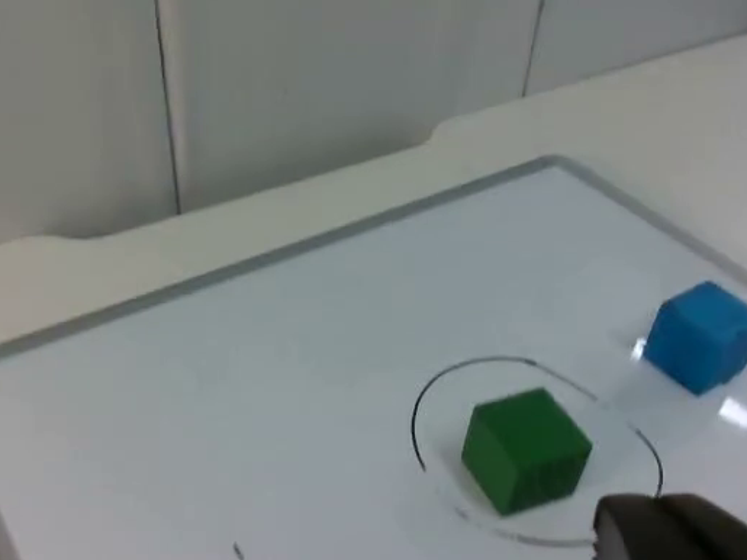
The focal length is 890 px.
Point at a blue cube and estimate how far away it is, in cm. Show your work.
Location: (702, 338)
Edges: (674, 381), (730, 293)
Apparent size = √((730 − 674)² + (381 − 293)²) = 104 px
Real size ≈ 6.9 cm
Distance from the camera = focal length × real size / apparent size = 890 × 6.9 / 104 = 59.0 cm
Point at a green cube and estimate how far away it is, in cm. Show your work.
Location: (525, 451)
Edges: (467, 467), (581, 432)
Apparent size = √((581 − 467)² + (467 − 432)²) = 119 px
Real size ≈ 7.1 cm
Distance from the camera = focal length × real size / apparent size = 890 × 7.1 / 119 = 53.1 cm
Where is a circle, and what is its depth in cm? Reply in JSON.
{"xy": [622, 464], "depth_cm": 55.4}
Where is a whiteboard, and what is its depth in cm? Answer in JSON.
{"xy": [190, 466], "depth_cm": 54.7}
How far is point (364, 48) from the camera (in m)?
0.809
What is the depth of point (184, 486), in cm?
53.6
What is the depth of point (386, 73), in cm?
84.1
